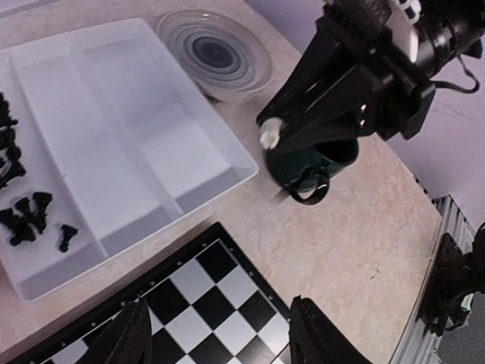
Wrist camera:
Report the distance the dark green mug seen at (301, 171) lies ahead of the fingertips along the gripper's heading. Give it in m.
Approx. 0.24m.

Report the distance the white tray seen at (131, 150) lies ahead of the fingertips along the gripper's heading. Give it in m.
Approx. 0.24m.

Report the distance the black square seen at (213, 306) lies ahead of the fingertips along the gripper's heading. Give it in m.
Approx. 0.12m.

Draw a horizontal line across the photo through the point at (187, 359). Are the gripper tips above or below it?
The gripper tips appear above the point at (187, 359) in the photo.

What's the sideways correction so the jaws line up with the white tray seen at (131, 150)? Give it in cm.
About 9cm left, I think.

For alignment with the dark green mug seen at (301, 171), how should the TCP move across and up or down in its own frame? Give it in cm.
Go 10cm right and 8cm down.

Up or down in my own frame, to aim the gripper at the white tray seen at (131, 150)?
Move down.

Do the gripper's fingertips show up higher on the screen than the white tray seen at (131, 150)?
No.

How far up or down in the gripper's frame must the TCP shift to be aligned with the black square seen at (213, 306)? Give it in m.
You'd move 0.15m down.

